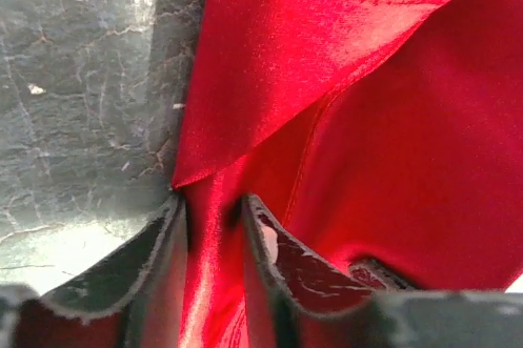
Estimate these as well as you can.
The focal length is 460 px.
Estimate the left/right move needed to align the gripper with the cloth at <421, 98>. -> Right: 0.07 meters
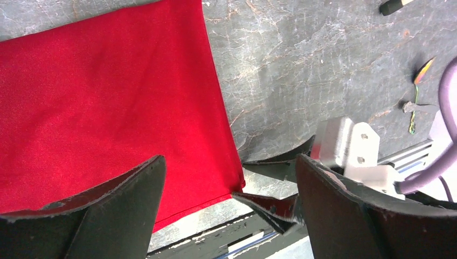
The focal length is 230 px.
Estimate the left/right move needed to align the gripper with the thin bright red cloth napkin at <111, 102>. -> Left: 0.11 meters
